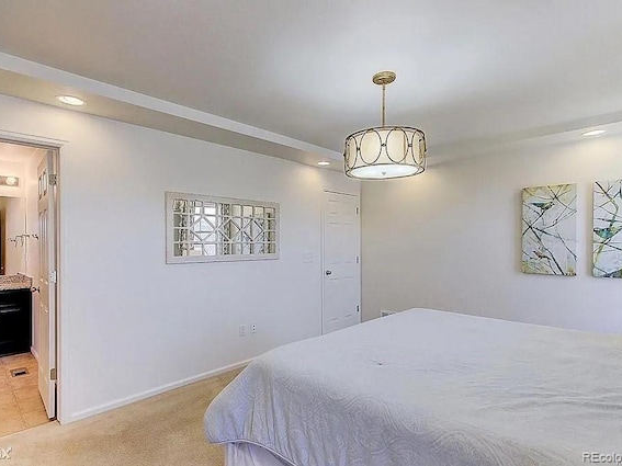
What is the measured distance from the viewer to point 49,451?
84.6 inches

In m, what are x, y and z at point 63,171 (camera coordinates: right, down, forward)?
(-1.80, -0.45, 2.51)

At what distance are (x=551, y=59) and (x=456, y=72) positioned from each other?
52cm

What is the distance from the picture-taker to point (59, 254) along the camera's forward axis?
98.4 inches

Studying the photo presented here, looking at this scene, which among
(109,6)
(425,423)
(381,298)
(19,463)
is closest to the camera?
(425,423)

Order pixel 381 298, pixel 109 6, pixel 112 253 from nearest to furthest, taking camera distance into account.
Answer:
1. pixel 109 6
2. pixel 112 253
3. pixel 381 298

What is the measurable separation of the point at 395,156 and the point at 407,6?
75cm

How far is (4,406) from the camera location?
2.76 m

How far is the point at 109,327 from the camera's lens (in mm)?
2729

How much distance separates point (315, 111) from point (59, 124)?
1.92m

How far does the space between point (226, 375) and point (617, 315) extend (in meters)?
3.68

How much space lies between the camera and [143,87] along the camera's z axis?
7.95ft

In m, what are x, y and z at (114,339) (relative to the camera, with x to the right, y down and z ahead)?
(-1.56, 0.84, 2.76)

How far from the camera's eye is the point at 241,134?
3236mm

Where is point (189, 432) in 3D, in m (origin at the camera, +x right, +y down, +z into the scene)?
(-0.83, 1.35, 2.38)

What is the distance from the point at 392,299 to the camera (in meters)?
4.85

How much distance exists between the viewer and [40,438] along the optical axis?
7.51ft

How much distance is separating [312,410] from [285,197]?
9.75ft

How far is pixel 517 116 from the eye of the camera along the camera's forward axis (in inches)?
123

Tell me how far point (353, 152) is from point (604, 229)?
8.82 feet

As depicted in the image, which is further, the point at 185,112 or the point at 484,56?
the point at 185,112

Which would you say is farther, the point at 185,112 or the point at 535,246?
the point at 535,246

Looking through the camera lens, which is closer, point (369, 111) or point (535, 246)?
point (369, 111)
